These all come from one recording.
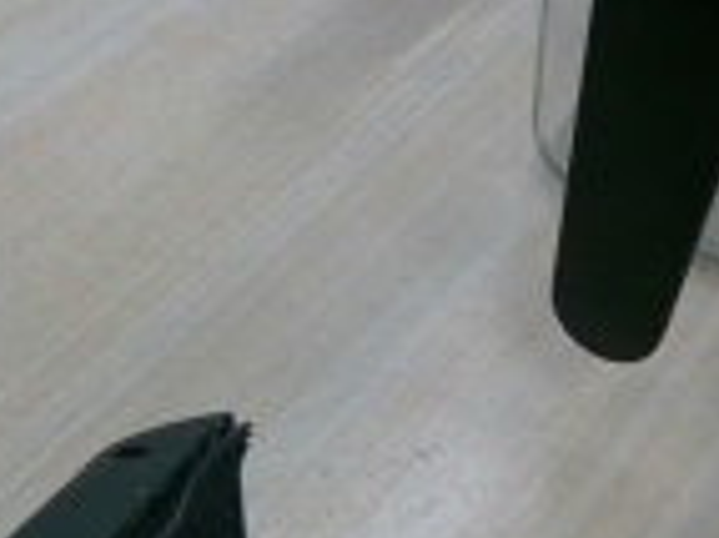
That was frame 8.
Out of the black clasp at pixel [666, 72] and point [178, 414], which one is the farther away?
point [178, 414]

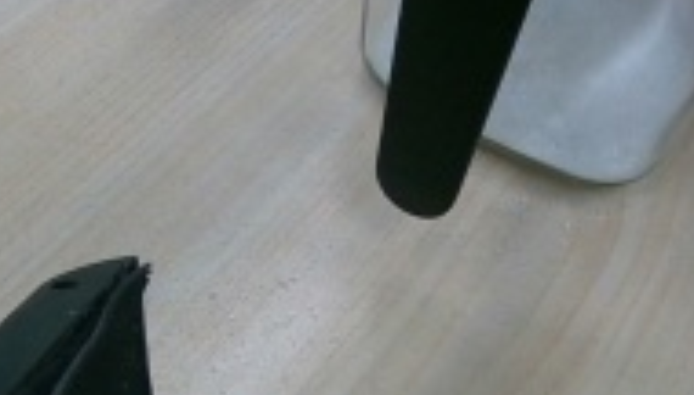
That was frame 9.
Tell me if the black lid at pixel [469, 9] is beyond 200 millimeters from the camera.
No.

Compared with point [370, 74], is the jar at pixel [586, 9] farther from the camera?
No.

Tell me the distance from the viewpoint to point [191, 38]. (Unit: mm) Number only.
192

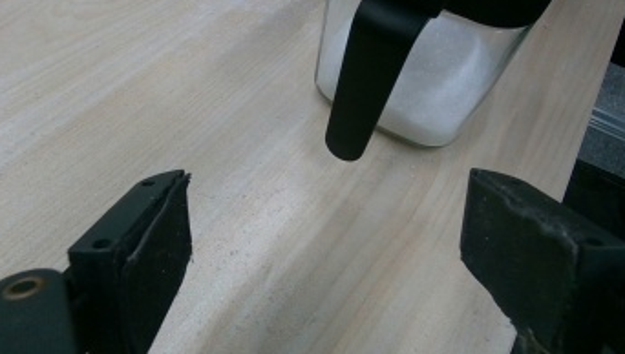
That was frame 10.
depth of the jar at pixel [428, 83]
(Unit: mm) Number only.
153

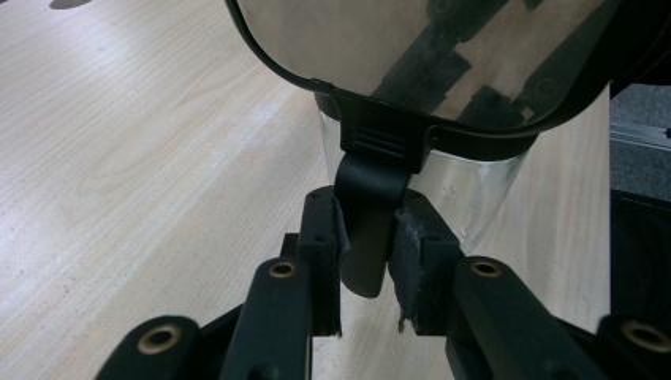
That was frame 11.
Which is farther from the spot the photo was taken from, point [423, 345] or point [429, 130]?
point [423, 345]

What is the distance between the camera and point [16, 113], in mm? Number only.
242

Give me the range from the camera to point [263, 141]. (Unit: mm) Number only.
208

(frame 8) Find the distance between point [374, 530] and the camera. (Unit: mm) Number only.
145

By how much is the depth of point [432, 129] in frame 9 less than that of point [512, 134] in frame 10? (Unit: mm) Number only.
65

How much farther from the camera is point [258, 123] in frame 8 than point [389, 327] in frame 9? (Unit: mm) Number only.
45

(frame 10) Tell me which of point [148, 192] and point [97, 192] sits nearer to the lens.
point [148, 192]

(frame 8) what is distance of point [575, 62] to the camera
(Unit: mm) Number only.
162

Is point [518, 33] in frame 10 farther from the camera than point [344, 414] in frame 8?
No.

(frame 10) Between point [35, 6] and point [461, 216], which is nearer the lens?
point [461, 216]

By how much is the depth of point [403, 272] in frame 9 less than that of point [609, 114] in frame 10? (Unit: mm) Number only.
826

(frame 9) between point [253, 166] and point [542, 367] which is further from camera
point [253, 166]

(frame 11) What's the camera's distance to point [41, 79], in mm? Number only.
268

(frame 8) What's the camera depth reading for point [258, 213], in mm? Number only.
182

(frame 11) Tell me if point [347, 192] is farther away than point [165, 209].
No.

